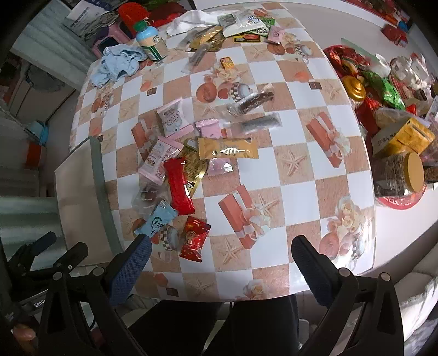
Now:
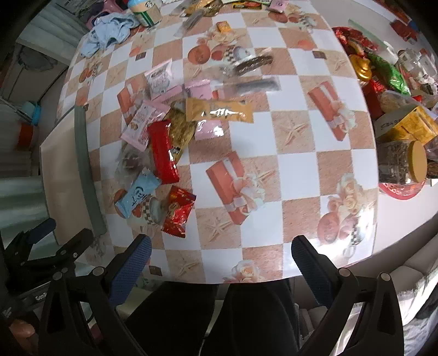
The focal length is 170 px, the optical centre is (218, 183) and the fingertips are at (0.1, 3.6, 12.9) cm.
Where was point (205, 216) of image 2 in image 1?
[218, 242]
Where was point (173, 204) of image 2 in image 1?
[189, 233]
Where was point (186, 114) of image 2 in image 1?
[199, 152]
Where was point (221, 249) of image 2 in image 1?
[234, 270]
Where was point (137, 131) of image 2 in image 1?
[154, 166]
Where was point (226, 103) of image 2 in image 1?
[234, 141]
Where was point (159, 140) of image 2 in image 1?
[175, 176]
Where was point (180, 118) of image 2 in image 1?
[193, 156]
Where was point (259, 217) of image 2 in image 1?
[266, 241]
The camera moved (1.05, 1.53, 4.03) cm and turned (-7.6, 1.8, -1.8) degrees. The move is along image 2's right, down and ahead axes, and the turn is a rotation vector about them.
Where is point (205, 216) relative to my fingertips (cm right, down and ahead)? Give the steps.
Same point in image 1: (218, 242)
Lens distortion: small
Corrected for the turn = (218, 242) rotated by (7.6, -1.8, 1.8) degrees = (211, 218)
Disparity in x = 211 - 205 = 6 px, too small to triangulate
Depth by eye ≈ 29.7 cm
Right of the camera = (x - centre x) · depth / focal length = (205 - 218) · 29.7 / 170 = -2.3 cm
Down from the camera = (y - centre y) · depth / focal length = (216 - 183) · 29.7 / 170 = 5.8 cm
From the fingertips = (right, down, depth) - fingertips = (-2.3, 5.8, 29.7) - (0.1, 3.6, 12.9) = (-2.4, 2.2, 16.8) cm
Would the fingertips close on that exact spot? no
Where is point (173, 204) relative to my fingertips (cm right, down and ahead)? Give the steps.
Same point in image 1: (189, 233)
Lens distortion: too large to triangulate
Depth by eye ≈ 28.1 cm
Right of the camera ≈ -7.8 cm
Down from the camera ≈ 3.6 cm
From the fingertips = (right, down, depth) - fingertips = (-7.8, 3.6, 28.1) - (0.1, 3.6, 12.9) = (-7.9, 0.0, 15.2) cm
Would the fingertips close on that exact spot? no
